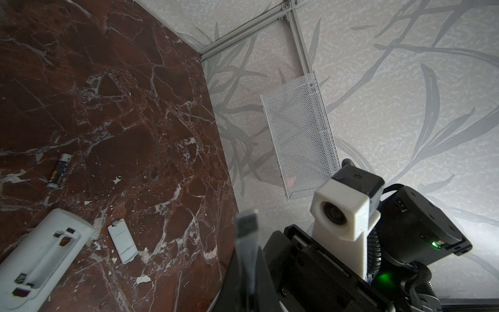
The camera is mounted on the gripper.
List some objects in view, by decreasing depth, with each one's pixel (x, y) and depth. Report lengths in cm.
white wire mesh shelf: [301, 137]; 61.7 cm
black AA battery: [54, 181]; 21.3 cm

